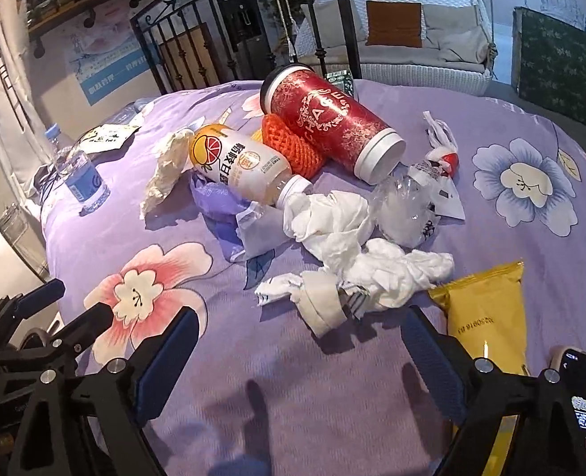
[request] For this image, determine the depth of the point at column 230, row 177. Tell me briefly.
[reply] About 259 mm from the camera.
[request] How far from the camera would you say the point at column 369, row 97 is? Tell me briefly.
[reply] Its depth is about 389 mm.
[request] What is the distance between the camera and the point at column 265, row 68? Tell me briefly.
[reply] It's about 1492 mm away.
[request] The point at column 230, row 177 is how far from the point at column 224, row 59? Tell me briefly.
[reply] They're about 1188 mm apart.
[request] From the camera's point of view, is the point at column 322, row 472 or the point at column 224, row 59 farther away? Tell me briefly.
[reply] The point at column 224, row 59 is farther.
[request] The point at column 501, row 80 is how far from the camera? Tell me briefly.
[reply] That's 1524 mm.
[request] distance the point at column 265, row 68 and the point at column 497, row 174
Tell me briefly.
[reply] My estimate is 1656 mm.
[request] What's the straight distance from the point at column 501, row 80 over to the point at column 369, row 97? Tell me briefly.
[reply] Approximately 2276 mm.
